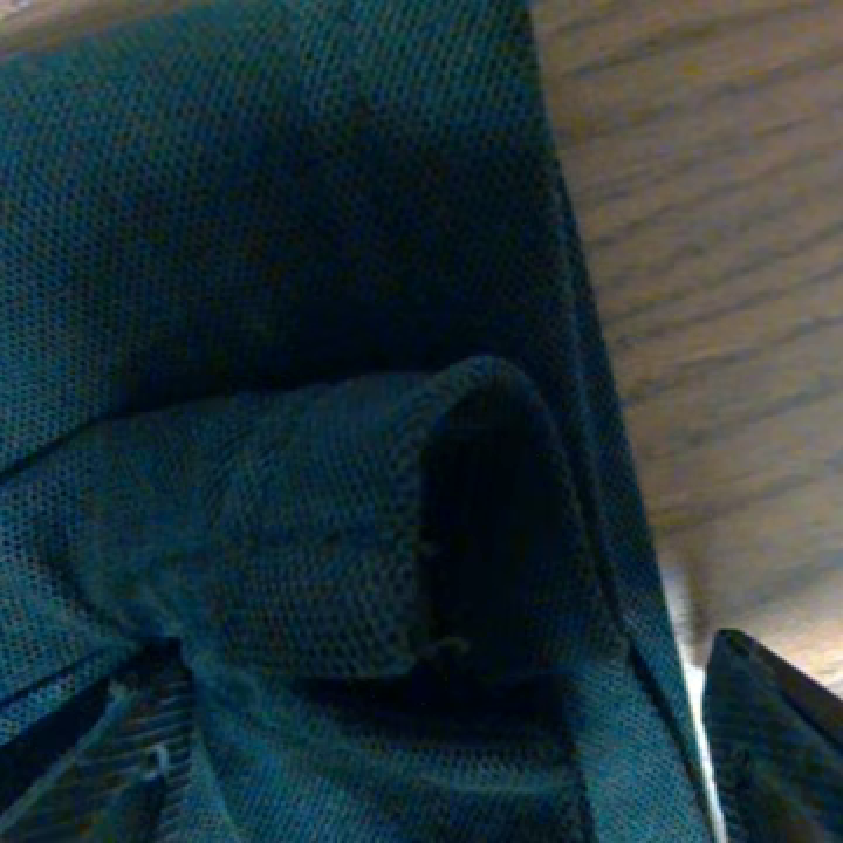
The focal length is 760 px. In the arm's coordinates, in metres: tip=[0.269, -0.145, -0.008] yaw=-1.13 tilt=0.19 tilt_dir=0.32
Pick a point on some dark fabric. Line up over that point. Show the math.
Dark fabric: at (155, 375)
Going straight down, the gripper lands at: (441, 696)
Error right in the picture ≈ -0.033 m
Error up in the picture ≈ 0.040 m
Picture right, in the arm's axes = (cos(yaw), sin(yaw)) = (cos(-1.13), sin(-1.13)) = (0.427, -0.904)
Picture up, in the arm's axes = (-sin(yaw), cos(yaw)) = (0.904, 0.427)
Move = error right * picture right + error up * picture up = -0.033 * (0.427, -0.904) + 0.040 * (0.904, 0.427) = (0.022, 0.047) m
Target = tip + move = (0.269, -0.145) + (0.022, 0.047) = (0.291, -0.098) m
Length of the move = sqrt(0.022^2 + 0.047^2) = 0.052 m
Lined up before the move (within 0.02 m)? 0.052 >= 0.02, so no
